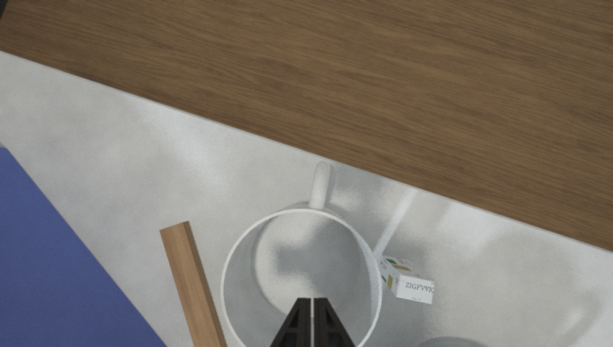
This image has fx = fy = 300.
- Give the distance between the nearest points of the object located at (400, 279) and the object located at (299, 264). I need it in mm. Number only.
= 15
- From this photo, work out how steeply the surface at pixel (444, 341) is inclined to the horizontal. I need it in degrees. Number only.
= 86
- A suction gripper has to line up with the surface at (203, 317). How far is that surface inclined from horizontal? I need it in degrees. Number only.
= 0
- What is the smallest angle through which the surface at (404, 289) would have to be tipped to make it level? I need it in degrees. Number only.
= 0
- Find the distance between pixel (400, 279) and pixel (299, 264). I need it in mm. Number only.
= 84
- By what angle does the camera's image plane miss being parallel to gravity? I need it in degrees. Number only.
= 87
